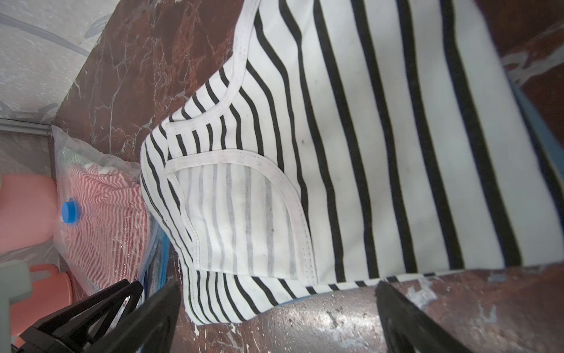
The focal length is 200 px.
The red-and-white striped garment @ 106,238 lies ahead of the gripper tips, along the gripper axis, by 7.4 inches.
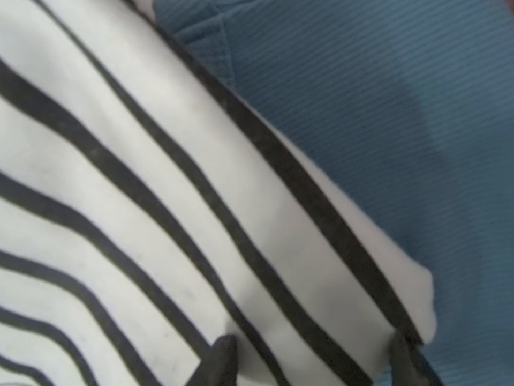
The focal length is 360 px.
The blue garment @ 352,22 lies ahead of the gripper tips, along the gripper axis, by 1.2 inches.
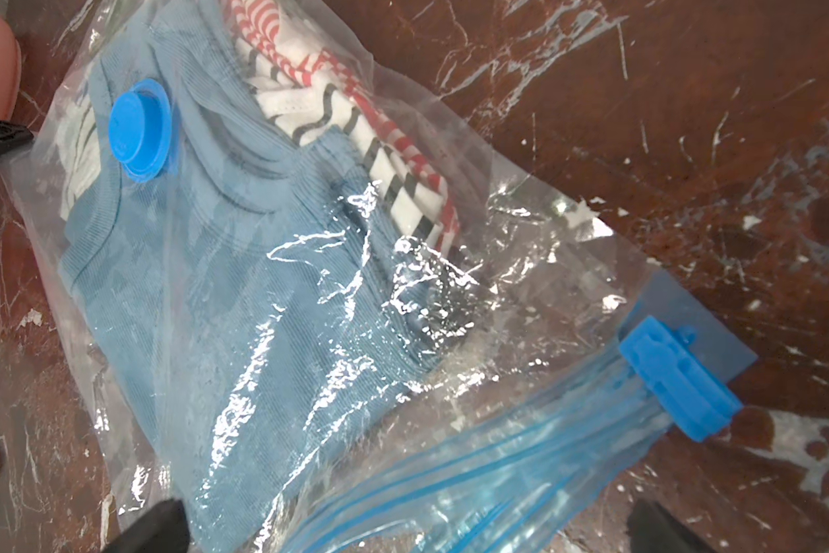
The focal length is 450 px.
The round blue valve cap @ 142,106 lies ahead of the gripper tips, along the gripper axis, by 6.9 inches.
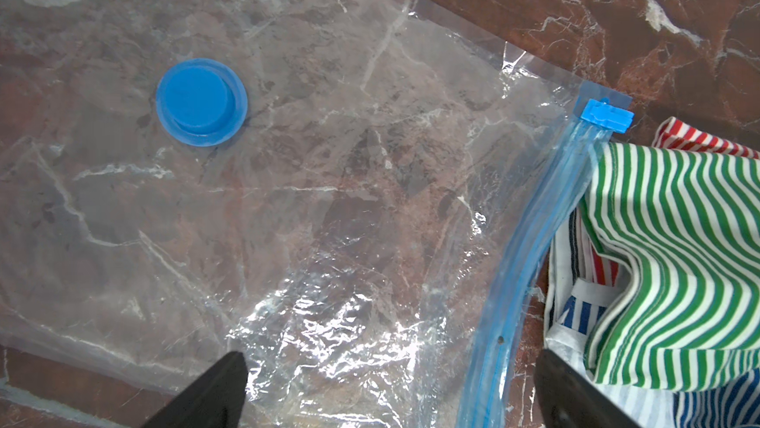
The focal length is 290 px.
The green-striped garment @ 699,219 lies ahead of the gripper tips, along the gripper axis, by 4.1 inches.
